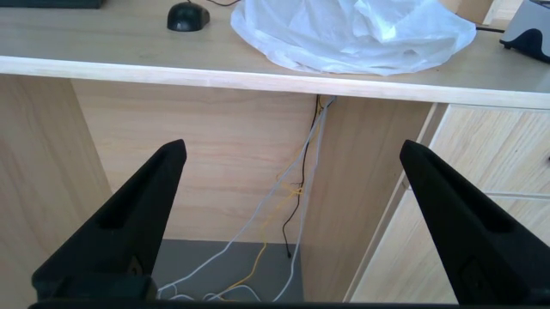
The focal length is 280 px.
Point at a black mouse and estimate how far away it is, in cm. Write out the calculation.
Location: (187, 14)
Opposite edges: (168, 16), (209, 16)
Apparent span = 209 - 168 = 41 px
Actual span ≈ 6.4 cm
Depth = focal length · actual span / apparent span = 280 · 6.4 / 41 = 43.7 cm
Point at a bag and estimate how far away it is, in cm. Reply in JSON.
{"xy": [376, 37], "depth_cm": 24.2}
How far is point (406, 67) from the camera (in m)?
0.305
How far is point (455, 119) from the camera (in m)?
0.320
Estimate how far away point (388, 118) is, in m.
0.449
